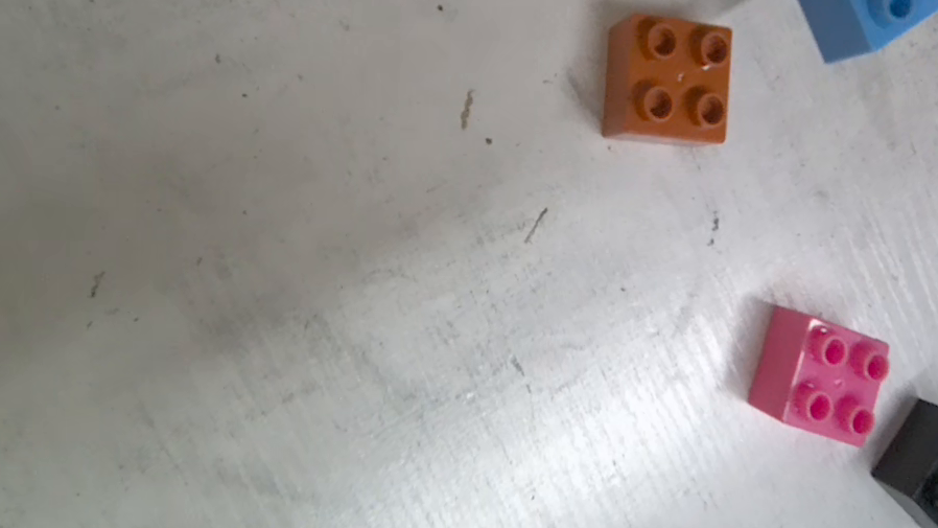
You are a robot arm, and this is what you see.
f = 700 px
- Estimate the distance from the camera to the orange brick. Spell it out.
- Eight inches
